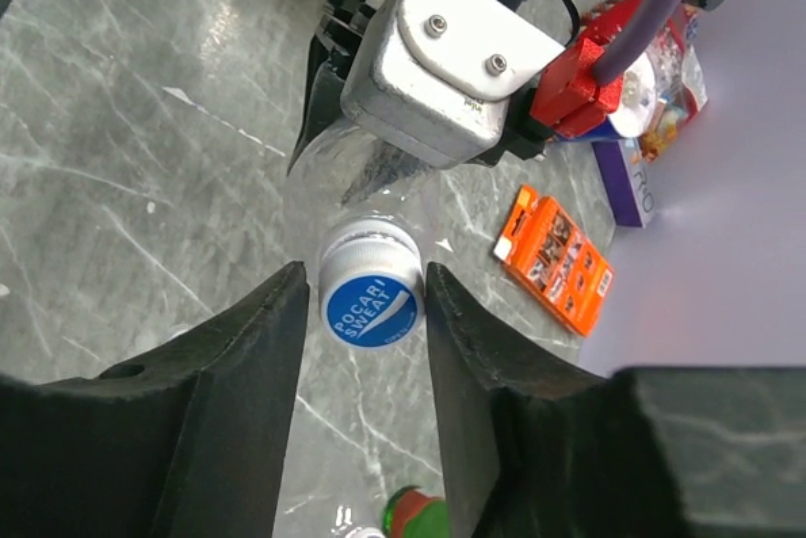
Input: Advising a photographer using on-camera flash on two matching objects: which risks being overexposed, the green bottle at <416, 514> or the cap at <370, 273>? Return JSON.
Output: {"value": "the cap"}
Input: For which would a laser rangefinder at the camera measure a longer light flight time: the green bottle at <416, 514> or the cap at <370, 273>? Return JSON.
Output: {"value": "the green bottle"}
